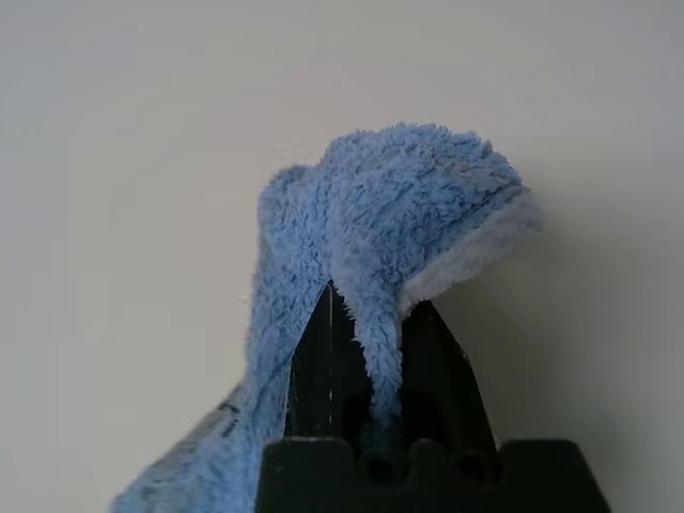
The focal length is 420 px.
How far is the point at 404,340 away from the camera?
0.09 meters

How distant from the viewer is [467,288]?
0.487 feet

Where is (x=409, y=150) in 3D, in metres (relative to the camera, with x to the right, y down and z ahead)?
(0.018, -0.027, 0.105)

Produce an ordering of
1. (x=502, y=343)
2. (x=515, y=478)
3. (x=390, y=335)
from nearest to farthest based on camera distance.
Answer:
(x=515, y=478), (x=390, y=335), (x=502, y=343)

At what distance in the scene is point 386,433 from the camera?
0.260 feet

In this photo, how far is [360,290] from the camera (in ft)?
0.30

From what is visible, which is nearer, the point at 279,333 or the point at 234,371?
the point at 279,333

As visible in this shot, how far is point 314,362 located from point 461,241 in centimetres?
4.4

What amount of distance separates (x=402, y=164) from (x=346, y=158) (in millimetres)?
19

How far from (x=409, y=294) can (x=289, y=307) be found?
3.5 cm

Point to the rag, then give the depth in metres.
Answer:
(395, 202), 0.098 metres

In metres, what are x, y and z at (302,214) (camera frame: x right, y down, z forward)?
(-0.009, -0.012, 0.116)

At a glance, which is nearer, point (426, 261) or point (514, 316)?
point (426, 261)

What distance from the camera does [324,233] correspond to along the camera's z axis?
0.11m

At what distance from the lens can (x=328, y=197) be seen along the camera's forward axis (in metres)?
0.11

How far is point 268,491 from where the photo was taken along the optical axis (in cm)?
5.6

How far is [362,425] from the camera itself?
0.08 meters
